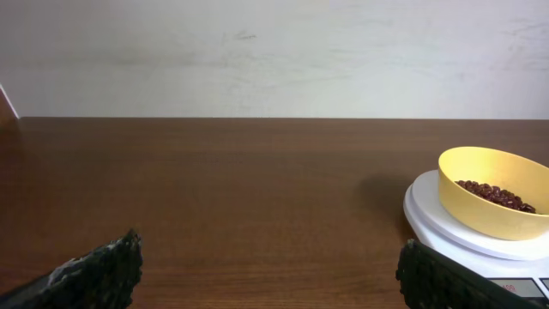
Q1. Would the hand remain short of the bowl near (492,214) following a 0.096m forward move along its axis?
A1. Yes

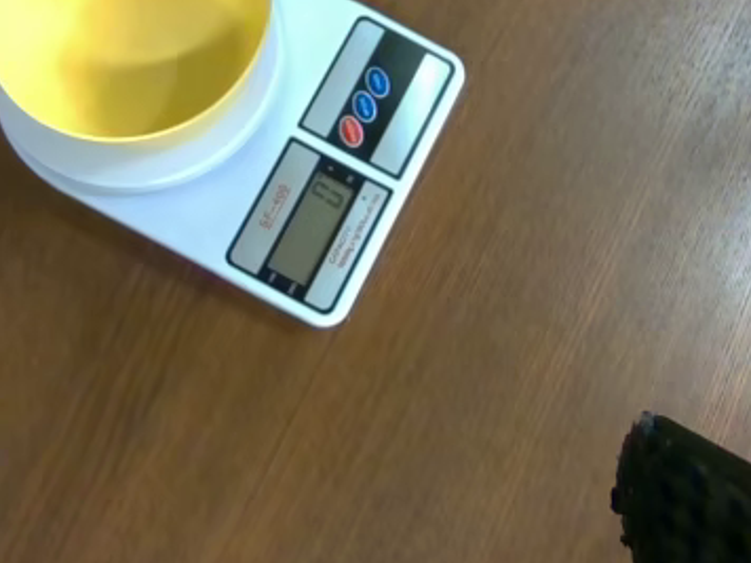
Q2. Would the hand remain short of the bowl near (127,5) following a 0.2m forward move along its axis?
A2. Yes

